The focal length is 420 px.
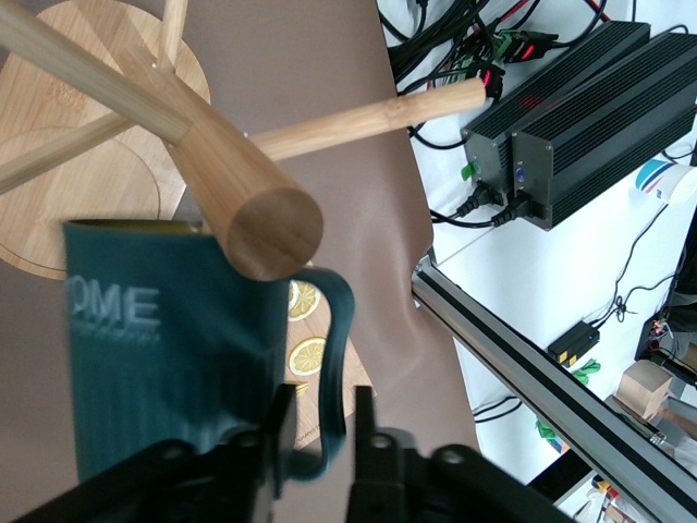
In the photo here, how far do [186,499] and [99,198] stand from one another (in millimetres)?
296

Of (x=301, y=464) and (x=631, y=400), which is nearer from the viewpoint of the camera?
(x=301, y=464)

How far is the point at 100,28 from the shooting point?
27.8 centimetres

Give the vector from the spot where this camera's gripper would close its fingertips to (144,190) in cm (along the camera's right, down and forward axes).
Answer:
(-16.0, -12.5, 17.9)

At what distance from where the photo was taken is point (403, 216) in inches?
19.78

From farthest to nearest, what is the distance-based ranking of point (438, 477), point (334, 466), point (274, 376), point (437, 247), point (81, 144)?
point (334, 466) > point (437, 247) > point (81, 144) > point (274, 376) > point (438, 477)

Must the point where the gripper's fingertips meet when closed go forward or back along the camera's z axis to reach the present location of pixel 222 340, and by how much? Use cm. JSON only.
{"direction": "back", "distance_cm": 4.3}

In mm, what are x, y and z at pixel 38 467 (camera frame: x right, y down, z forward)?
(-327, 211, 438)

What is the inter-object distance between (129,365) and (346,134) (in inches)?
3.74

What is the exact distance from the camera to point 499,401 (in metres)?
0.930

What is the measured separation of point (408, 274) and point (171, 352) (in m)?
0.454

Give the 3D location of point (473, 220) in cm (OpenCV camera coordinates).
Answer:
(17.2, -6.5, 60.0)

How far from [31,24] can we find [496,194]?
0.503m

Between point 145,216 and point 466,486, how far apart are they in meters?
0.338

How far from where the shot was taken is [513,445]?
1118 millimetres

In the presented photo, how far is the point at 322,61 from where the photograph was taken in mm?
374

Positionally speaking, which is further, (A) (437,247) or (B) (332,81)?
(A) (437,247)

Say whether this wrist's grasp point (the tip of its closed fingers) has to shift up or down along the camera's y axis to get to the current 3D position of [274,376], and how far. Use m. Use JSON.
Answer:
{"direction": "up", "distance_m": 0.025}

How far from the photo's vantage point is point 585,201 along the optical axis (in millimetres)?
490

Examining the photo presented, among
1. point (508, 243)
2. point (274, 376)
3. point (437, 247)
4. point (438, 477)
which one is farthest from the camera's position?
point (508, 243)

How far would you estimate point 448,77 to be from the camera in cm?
42.9

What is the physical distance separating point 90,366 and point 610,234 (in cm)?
90.9

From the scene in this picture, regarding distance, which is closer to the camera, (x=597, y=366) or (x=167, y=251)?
(x=167, y=251)

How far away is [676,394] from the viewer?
1.338 meters

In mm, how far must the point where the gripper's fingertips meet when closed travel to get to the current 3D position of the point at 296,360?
366

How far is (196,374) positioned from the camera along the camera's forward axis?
121 mm

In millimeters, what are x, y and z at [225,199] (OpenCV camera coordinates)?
(-29, -15, 96)
